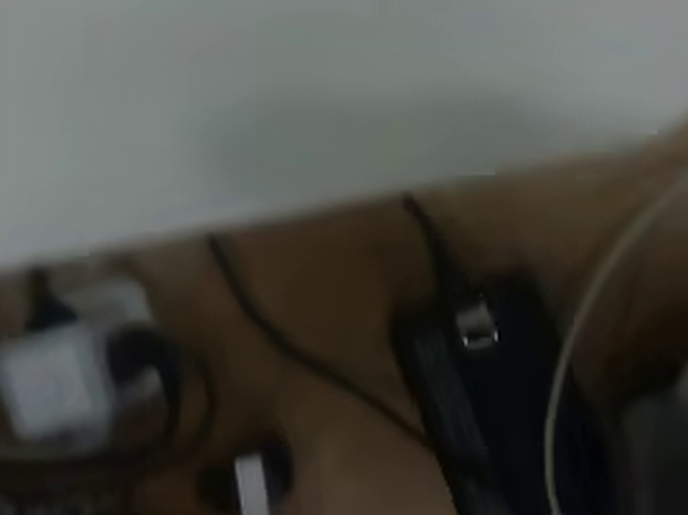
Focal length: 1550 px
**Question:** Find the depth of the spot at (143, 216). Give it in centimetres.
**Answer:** Roughly 47.2cm.

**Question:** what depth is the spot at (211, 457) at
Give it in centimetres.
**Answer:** Roughly 94.4cm.

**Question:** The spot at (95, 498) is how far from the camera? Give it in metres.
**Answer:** Roughly 0.974m.

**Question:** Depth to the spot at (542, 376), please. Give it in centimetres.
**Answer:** Roughly 86.2cm.

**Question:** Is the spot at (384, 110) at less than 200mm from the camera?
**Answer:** No.

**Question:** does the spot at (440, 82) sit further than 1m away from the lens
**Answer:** No.

